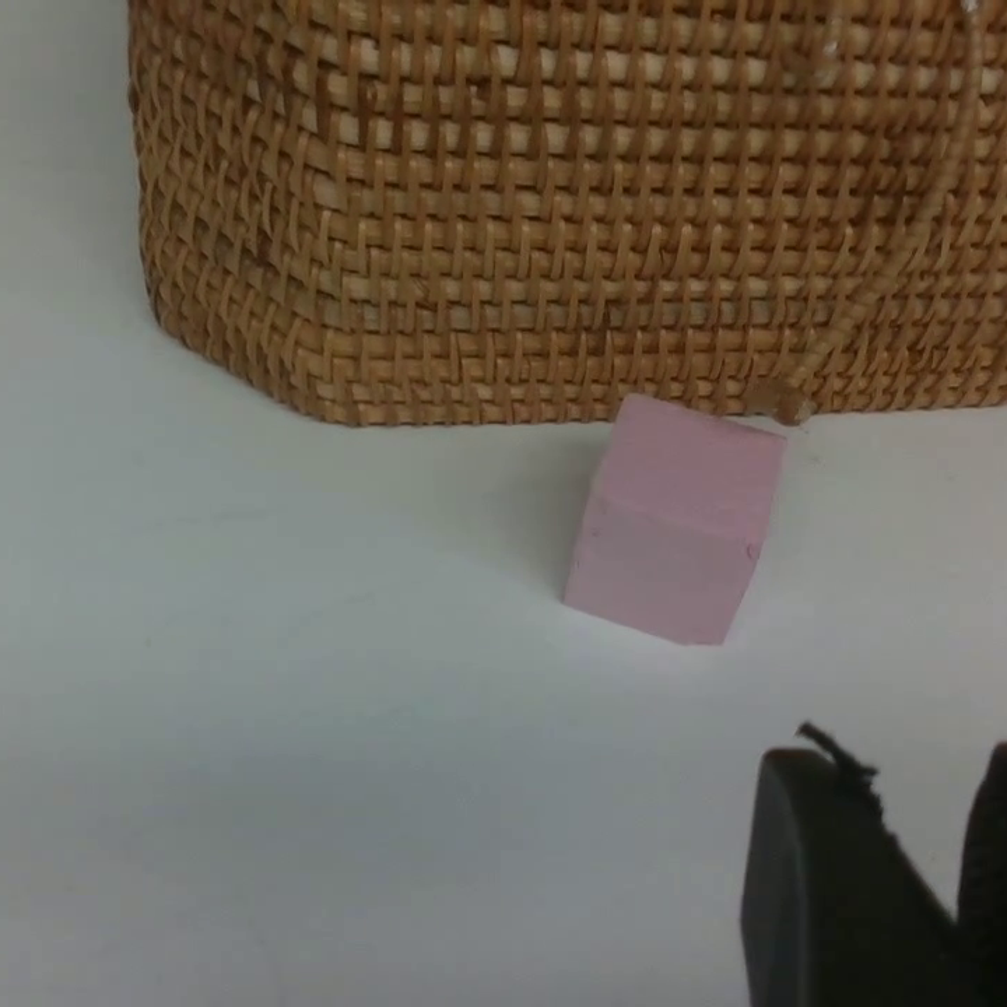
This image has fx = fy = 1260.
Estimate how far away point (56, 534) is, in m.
0.27
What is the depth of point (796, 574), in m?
0.28
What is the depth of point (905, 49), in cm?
24.9
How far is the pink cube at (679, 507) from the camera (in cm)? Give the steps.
Physical size ≈ 4.6 cm
Opposite edges: (642, 630), (707, 416)
Size in pixels = sqrt((707 - 642)^2 + (630 - 416)^2) = 224 px
Depth = focal length * physical size / size in pixels = 1260 * 4.6 / 224 = 25.9 cm
